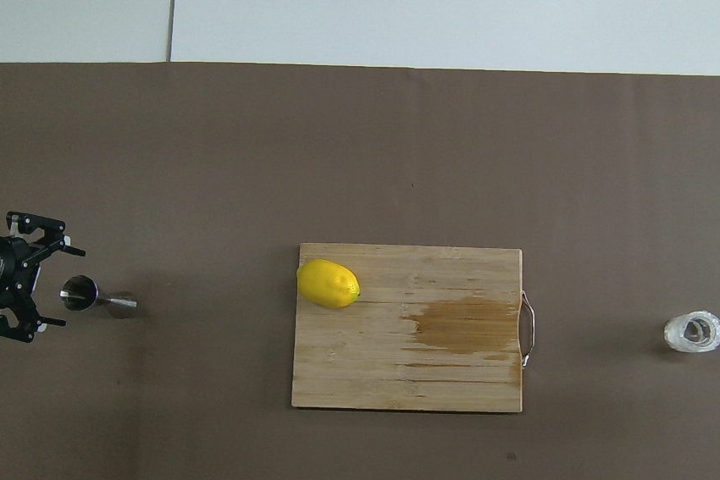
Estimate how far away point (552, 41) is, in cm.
94.2
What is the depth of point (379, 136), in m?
0.92
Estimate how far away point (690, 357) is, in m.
0.87
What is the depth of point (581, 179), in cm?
91.0
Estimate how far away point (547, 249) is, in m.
0.89
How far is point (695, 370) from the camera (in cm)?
86.4
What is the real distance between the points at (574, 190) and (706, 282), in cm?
24.5
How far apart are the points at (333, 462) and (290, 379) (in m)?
0.14
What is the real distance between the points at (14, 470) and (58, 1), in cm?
73.8
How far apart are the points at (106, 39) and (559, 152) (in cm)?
75.1
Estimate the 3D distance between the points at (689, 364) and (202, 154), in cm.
80.6
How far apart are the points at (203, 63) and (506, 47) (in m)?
0.49
